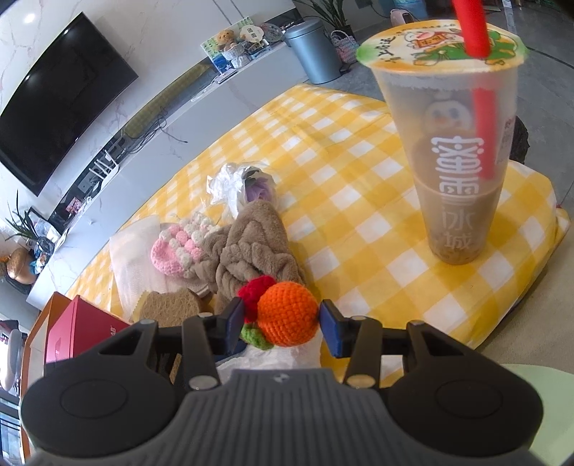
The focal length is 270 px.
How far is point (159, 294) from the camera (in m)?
0.258
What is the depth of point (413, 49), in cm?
8.4
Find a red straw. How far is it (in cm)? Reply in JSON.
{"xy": [485, 98], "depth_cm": 6.8}
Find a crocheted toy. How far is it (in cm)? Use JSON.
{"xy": [282, 313], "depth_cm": 12.4}
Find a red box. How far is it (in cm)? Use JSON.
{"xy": [82, 326], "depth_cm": 22.4}
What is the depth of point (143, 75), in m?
1.300
